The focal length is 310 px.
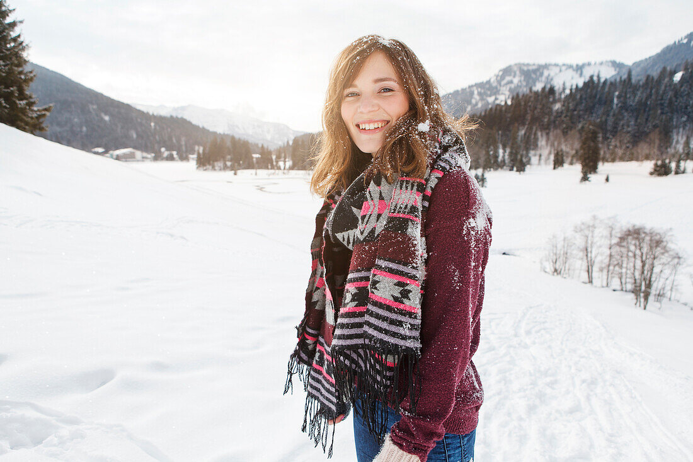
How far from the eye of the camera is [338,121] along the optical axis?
5.55 feet

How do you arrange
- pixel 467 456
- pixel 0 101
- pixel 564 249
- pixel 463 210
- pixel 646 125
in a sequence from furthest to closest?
1. pixel 646 125
2. pixel 564 249
3. pixel 0 101
4. pixel 467 456
5. pixel 463 210

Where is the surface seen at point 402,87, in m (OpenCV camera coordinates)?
(0.23, -0.60, 1.31)

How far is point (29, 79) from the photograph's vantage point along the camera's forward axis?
755 inches

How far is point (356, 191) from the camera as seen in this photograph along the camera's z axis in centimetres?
142

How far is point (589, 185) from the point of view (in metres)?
44.6

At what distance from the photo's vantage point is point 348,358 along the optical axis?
3.95 ft

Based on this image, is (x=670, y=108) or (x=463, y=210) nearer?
(x=463, y=210)

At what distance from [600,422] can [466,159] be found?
3963 millimetres

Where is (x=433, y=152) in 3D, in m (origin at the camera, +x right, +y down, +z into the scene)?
(0.32, -0.29, 1.15)

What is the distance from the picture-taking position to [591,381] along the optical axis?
4.32 metres

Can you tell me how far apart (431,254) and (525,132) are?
84.7 meters

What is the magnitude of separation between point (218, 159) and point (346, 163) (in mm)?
84276

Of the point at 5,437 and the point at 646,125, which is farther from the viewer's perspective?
the point at 646,125

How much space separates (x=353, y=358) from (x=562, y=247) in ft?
102

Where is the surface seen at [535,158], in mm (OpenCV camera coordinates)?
(43038, -16525, 71375)

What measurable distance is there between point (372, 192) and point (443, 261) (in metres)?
0.44

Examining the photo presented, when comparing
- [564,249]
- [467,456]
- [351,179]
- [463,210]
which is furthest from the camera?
[564,249]

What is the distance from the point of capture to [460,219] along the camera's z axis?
0.98 m

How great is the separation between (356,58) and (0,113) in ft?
88.9

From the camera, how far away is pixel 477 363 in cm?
430

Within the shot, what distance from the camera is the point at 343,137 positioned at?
1713mm

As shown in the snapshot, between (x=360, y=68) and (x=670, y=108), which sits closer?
(x=360, y=68)
